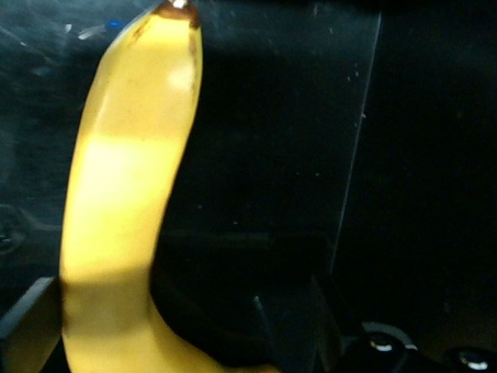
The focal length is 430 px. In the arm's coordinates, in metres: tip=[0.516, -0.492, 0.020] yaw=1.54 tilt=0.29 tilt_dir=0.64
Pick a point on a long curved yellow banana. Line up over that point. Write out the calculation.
Long curved yellow banana: at (144, 92)
Where the gripper would land: (180, 244)
Offset right in the image ≈ -0.010 m
Offset up in the image ≈ 0.078 m
Image right, in the arm's axes = (cos(yaw), sin(yaw)) = (cos(1.54), sin(1.54)) = (0.031, 1.000)
Image up, in the arm's axes = (-sin(yaw), cos(yaw)) = (-1.000, 0.031)
Move = offset right × image right + offset up × image up = -0.010 × (0.031, 1.000) + 0.078 × (-1.000, 0.031) = (-0.078, -0.008) m
New position = tip + move = (0.516, -0.492) + (-0.078, -0.008) = (0.438, -0.500) m
Distance to move = √((-0.078)² + (-0.008)²) = 0.078 m
Lined up to begin with (within 0.02 m)? 0.078 ≥ 0.02, so no
